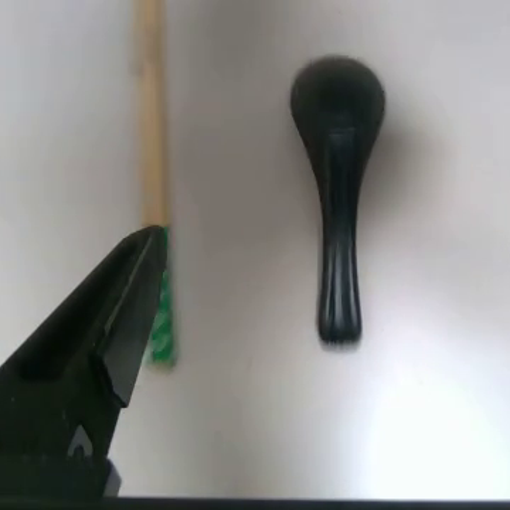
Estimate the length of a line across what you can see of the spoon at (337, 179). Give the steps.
Real size: about 15.7 cm
Edges: (337, 57), (337, 344)
Size in pixels = 344 - 57 = 287 px
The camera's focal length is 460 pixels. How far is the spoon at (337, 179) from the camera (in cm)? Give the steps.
Distance = focal length * real size / size in pixels = 460 * 15.7 / 287 = 25.2 cm
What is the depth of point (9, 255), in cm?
26.2
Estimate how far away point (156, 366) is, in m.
0.267
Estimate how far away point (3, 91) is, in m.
0.257
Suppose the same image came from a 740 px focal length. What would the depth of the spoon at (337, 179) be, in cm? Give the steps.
Distance = focal length * real size / size in pixels = 740 * 15.7 / 287 = 40.5 cm
